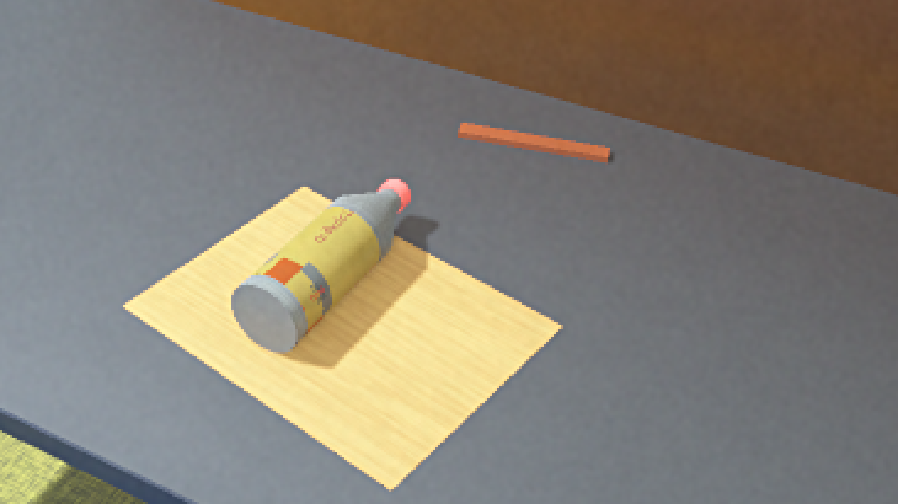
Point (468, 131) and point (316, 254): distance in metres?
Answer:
0.325
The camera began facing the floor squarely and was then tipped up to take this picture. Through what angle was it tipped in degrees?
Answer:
50
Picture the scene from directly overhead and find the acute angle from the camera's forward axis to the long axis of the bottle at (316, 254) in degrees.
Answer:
27
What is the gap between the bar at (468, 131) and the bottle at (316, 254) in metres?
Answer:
0.162
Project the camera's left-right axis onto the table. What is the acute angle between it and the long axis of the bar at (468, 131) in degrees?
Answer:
13
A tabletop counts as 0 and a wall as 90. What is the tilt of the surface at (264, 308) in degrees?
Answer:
89
